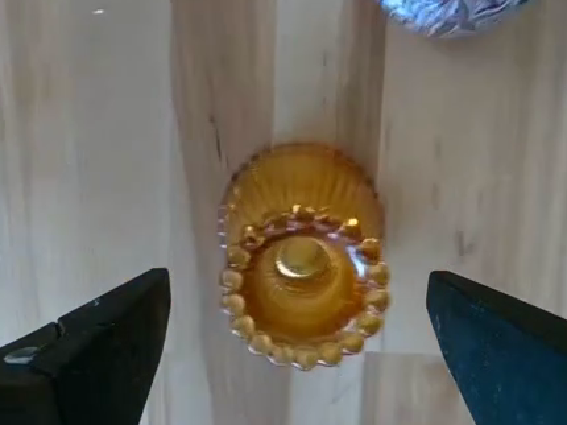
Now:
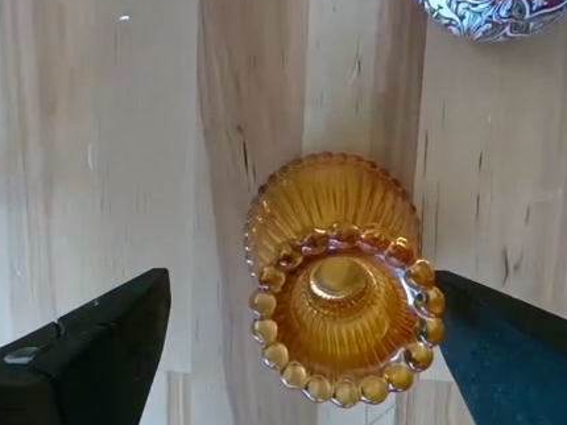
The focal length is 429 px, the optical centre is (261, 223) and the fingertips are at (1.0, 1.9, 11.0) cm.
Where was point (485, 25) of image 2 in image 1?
[437, 23]
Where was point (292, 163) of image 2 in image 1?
[262, 152]
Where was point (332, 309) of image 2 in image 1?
[297, 286]
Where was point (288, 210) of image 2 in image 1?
[257, 196]
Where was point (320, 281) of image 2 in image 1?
[286, 261]
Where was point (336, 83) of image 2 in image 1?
[304, 77]
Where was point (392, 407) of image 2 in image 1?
[359, 378]
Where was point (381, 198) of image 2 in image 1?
[345, 184]
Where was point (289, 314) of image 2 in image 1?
[254, 290]
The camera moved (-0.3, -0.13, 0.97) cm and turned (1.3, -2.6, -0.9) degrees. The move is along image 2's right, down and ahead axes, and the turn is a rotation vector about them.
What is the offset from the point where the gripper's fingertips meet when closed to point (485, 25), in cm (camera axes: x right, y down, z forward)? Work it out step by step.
In image 1: (437, 23)
Lens distortion: small
Corrected for the turn = (437, 23) rotated by (-1.3, 2.6, 0.9) degrees = (461, 34)
Parallax in x = 461 − 485 = -24 px
Pixels from centre = 461 − 261 = 200 px
Depth = (focal length × move right − pixels from centre × move ahead) / parallax = (429 × (-0.3) − 200 × 0.97) / (-24) = (-128.7 − 194) / (-24) = -322.7 / (-24) = 13.4 cm
Right of the camera ≈ 7.1 cm
Down from the camera ≈ -6.3 cm
From the fingertips = (right, down, depth) − fingertips = (7.1, -6.3, 13.4) − (1.0, 1.9, 11.0) = (6.1, -8.2, 2.4) cm
Between the fingers? no
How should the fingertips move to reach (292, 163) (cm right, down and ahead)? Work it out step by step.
In image 1: (262, 152)
Lens distortion: small, but the shift is too small to rely on once the turn is undone
Depth ≈ 16.8 cm
Right of the camera = (x − centre x) × depth / focal length = (292 − 261) × 16.8 / 429 = 1.2 cm
Down from the camera = (y − centre y) × depth / focal length = (163 − 223) × 16.8 / 429 = -2.3 cm
From the fingertips = (right, down, depth) − fingertips = (1.2, -2.3, 16.8) − (1.0, 1.9, 11.0) = (0.2, -4.2, 5.8) cm
Between the fingers? no
